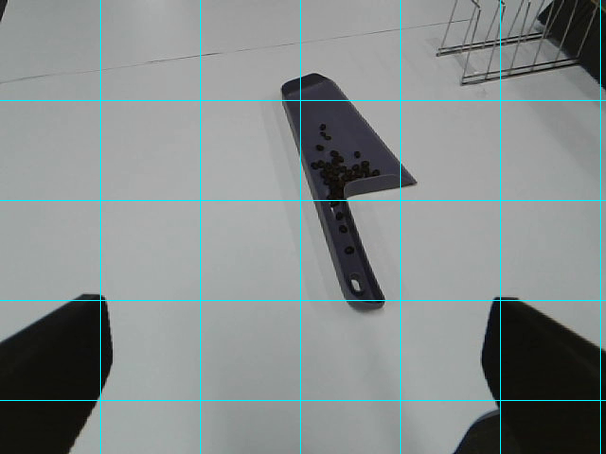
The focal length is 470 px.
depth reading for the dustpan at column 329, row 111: 56.0 cm
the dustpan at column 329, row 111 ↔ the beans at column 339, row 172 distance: 10.1 cm
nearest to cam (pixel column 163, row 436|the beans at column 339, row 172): pixel column 163, row 436
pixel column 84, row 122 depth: 54.6 cm
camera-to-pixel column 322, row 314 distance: 39.7 cm
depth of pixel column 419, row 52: 64.4 cm
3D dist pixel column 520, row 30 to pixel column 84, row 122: 58.5 cm
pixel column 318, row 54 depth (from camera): 63.8 cm
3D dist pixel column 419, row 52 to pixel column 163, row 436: 55.0 cm
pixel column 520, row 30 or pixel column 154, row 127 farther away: pixel column 520, row 30
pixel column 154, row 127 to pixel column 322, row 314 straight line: 30.0 cm
